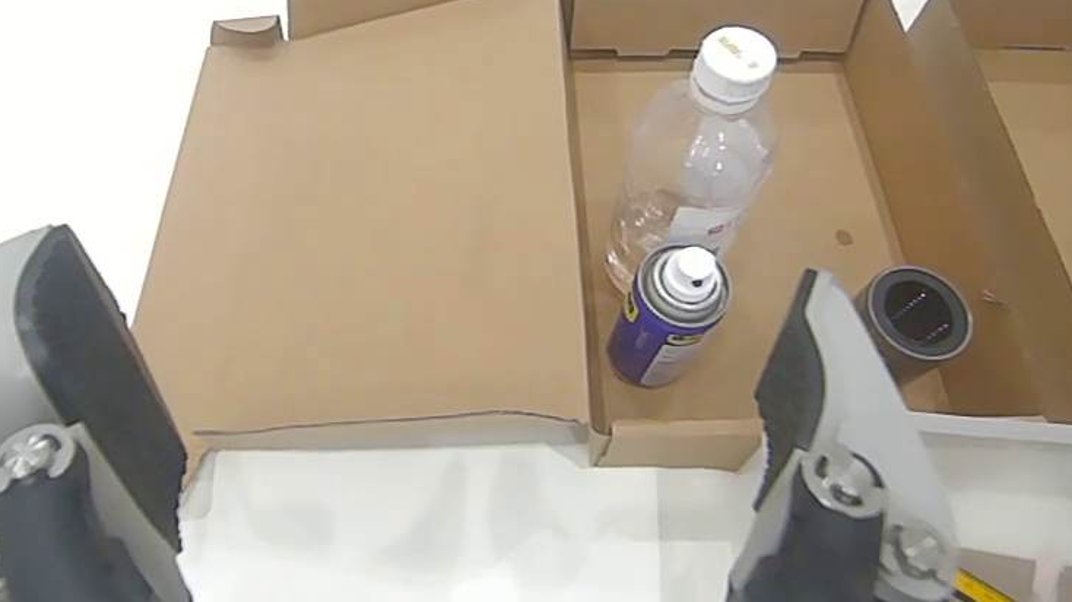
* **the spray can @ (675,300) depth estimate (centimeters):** 31.3
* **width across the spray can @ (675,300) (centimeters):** 3.9
